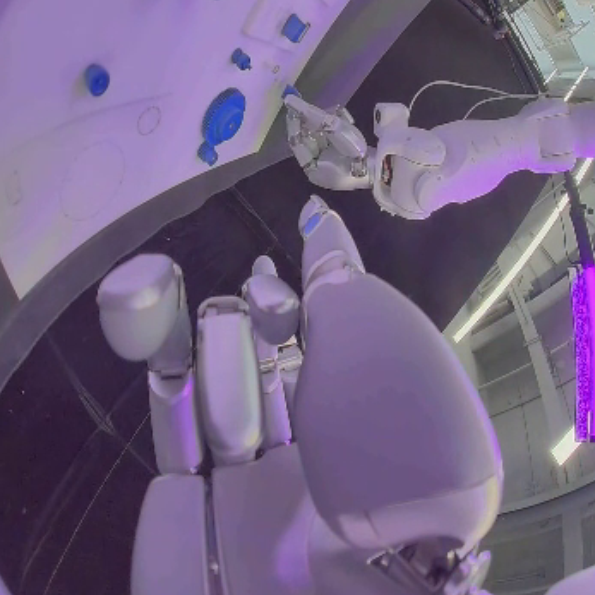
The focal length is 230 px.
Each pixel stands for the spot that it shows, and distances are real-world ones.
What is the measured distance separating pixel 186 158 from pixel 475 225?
4.304ft

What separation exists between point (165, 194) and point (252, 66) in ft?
0.523

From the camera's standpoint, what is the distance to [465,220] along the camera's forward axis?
3.195 ft

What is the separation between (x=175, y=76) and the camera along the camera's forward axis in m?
0.146

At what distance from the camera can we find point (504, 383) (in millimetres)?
1918

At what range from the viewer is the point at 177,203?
294 mm

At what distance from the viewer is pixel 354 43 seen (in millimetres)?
339

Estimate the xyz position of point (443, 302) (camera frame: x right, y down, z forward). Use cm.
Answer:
(83.0, 2.2, 114.5)

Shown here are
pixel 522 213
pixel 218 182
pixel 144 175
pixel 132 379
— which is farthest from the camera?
pixel 522 213

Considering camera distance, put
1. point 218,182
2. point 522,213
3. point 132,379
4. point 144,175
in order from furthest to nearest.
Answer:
point 522,213 → point 132,379 → point 218,182 → point 144,175

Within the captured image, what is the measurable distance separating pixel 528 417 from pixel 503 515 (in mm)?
1272

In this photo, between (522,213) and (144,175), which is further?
(522,213)

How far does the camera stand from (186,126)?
203mm

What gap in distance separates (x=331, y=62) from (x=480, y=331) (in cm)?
319.1

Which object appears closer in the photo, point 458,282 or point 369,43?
point 369,43

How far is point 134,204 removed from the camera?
21.2 centimetres

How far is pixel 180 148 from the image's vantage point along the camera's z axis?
0.222 m

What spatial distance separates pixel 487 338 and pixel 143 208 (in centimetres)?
332.8

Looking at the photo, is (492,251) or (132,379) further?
(492,251)

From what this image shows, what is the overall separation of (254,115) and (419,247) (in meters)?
1.050

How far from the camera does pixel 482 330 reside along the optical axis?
2.376m

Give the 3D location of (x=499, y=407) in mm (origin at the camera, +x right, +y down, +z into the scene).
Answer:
(2303, 1041, 1873)

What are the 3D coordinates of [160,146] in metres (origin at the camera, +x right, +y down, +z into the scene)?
(-0.139, -0.117, 0.191)
